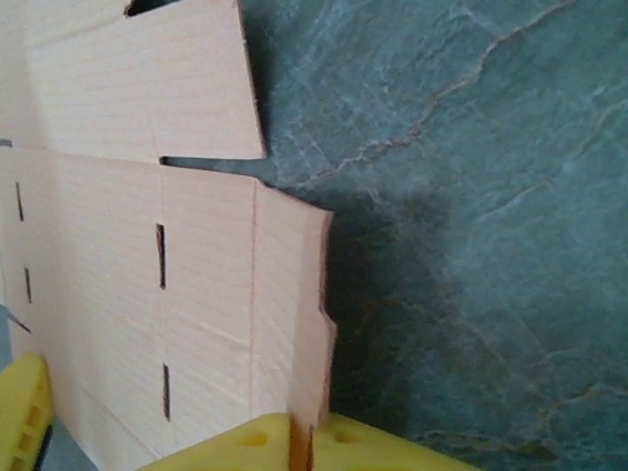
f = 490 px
<question>From the camera, how far is point (11, 8)? A rough figure will do. Answer in a sentence.</question>
<answer>Relative to the camera, point (11, 8) sits at a depth of 19 cm.</answer>
<question>Tell which is farther away: point (289, 343) or point (556, 126). Answer in a sentence.</question>
<answer>Ranking point (289, 343) and point (556, 126) by depth, the farther comes out as point (289, 343).</answer>
<question>Estimate the distance from the camera to point (71, 444). A rough figure will do. Answer in a sentence.</question>
<answer>The distance between the lens and point (71, 444) is 24 cm.</answer>
<question>Pick the farther one: point (164, 65) or point (432, 398). Answer in a sentence.</question>
<answer>Of point (164, 65) and point (432, 398), the more remote from the camera is point (164, 65).</answer>
<question>How far from the camera would you say point (337, 27) is? A rough figure will do. Answer in a sentence.</question>
<answer>The camera sees point (337, 27) at a depth of 9 cm.</answer>
